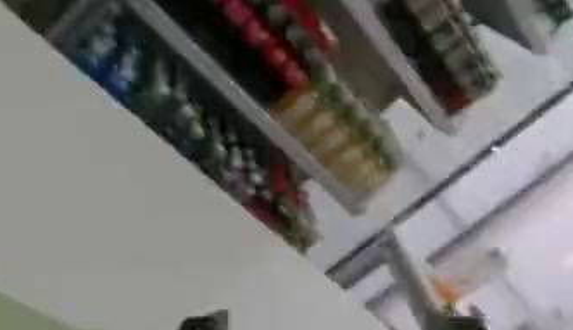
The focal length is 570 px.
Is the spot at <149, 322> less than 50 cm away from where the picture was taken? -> Yes.
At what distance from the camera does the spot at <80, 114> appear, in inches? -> Depth: 19.1 in.
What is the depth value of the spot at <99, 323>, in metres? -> I'd estimate 0.334 m.
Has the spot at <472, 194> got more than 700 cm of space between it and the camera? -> No.
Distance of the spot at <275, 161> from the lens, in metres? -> Depth: 1.709 m.
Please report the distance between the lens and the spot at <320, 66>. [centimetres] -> It's roughly 146.2 cm from the lens.
